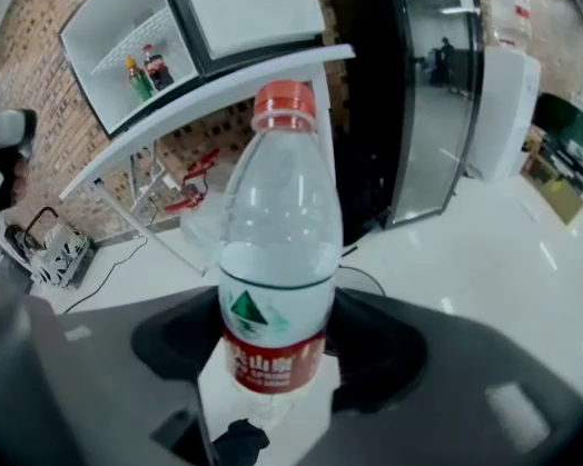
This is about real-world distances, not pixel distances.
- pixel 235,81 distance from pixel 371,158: 52 cm
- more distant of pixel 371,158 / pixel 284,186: pixel 371,158
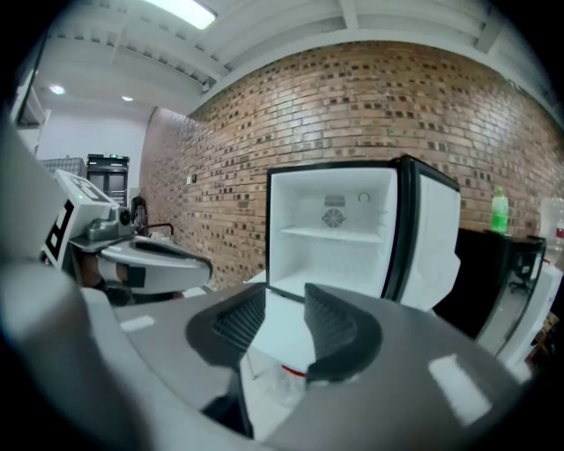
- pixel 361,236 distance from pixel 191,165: 191 cm
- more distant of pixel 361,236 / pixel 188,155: pixel 188,155
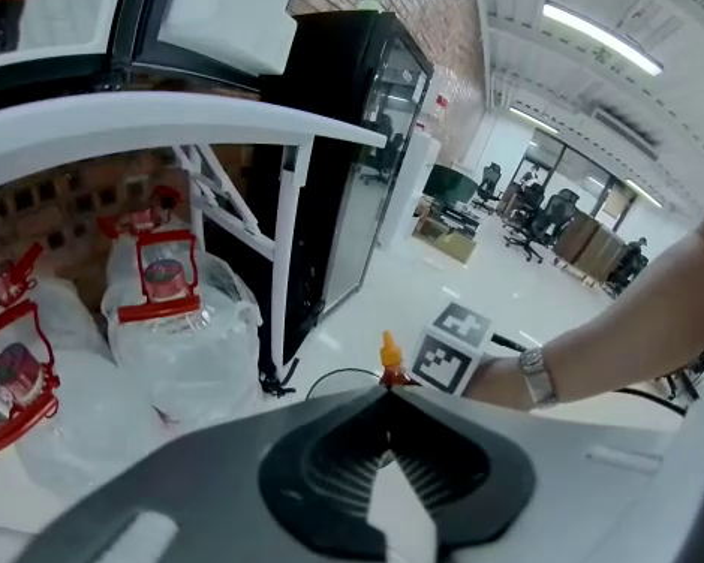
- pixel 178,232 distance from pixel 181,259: 5 cm
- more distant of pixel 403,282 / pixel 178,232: pixel 403,282
